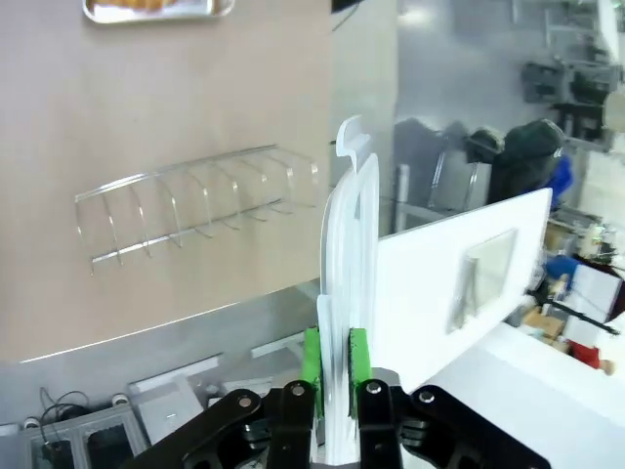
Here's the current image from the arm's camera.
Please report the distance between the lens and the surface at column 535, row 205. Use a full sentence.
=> The z-distance from the camera to the surface at column 535, row 205 is 1240 millimetres.
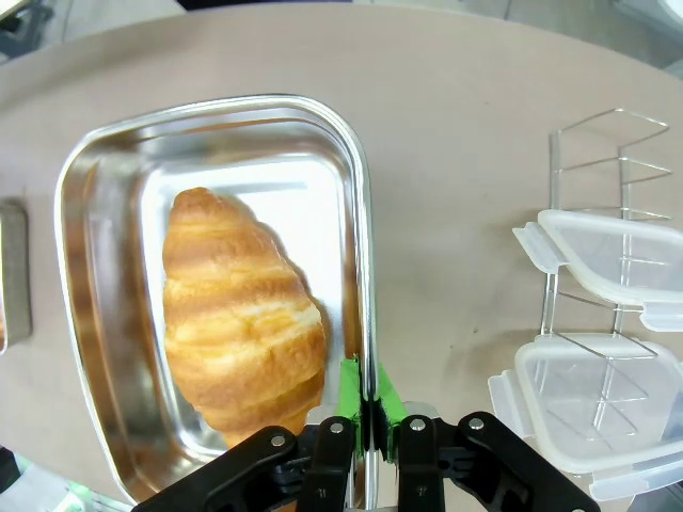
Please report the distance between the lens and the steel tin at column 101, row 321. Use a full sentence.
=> The z-distance from the camera to the steel tin at column 101, row 321 is 151 millimetres.
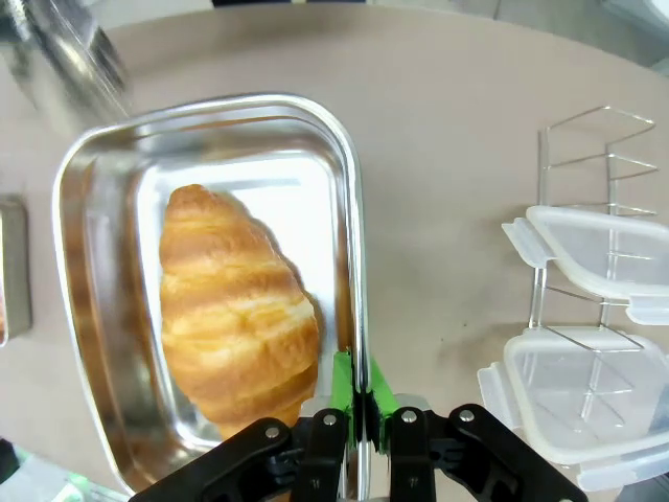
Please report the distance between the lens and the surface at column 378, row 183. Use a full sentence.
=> The z-distance from the camera to the surface at column 378, row 183 is 328 millimetres.
